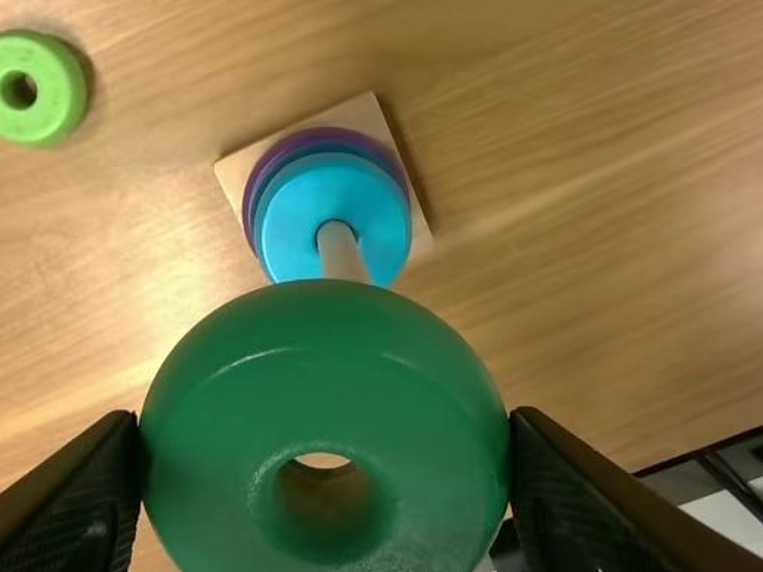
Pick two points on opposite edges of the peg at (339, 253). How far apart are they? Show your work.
Physical size ≈ 1.3 cm
Edges: (320, 257), (358, 250)
Size in pixels = √((358 − 320)² + (257 − 250)²) = 39 px
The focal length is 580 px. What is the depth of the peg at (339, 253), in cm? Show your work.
Depth = focal length × physical size ÷ size in pixels = 580 × 1.3 ÷ 39 = 19.3 cm
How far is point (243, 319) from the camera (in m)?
0.08
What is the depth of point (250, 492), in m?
0.08
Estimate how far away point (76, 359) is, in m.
0.32
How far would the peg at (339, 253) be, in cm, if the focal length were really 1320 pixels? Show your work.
Depth = focal length × physical size ÷ size in pixels = 1320 × 1.3 ÷ 39 = 44.0 cm
